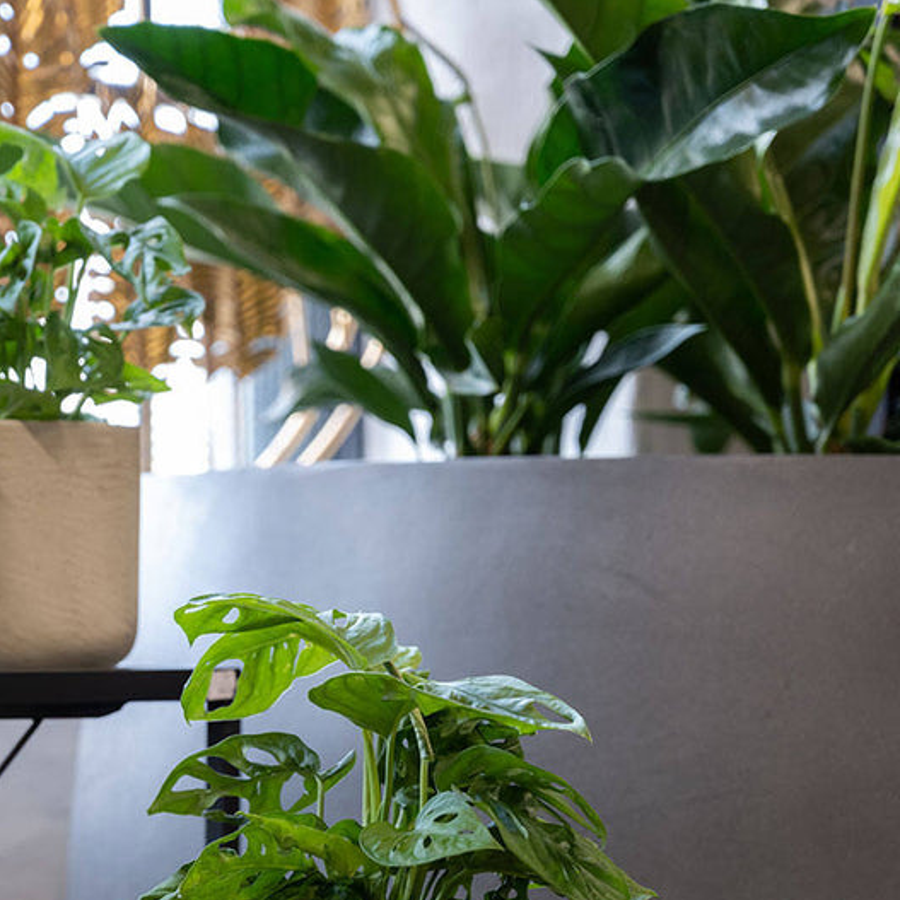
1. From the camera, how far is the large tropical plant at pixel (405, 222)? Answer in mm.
2421 mm from the camera.
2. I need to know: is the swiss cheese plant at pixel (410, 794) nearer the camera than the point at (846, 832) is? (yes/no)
Yes
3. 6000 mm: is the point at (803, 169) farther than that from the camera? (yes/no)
No
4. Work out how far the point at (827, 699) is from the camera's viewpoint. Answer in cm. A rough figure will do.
Around 214 cm.
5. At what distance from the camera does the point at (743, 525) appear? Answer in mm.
2167 mm, roughly.
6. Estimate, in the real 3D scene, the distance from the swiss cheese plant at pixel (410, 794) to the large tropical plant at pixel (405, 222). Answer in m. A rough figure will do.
About 0.76 m.
